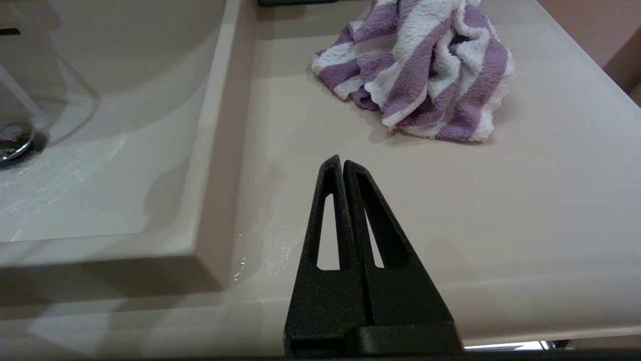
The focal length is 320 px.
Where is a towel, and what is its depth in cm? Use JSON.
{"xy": [420, 79], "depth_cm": 23.9}
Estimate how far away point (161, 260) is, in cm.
18.3
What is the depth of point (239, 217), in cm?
24.5
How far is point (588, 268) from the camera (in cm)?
20.0
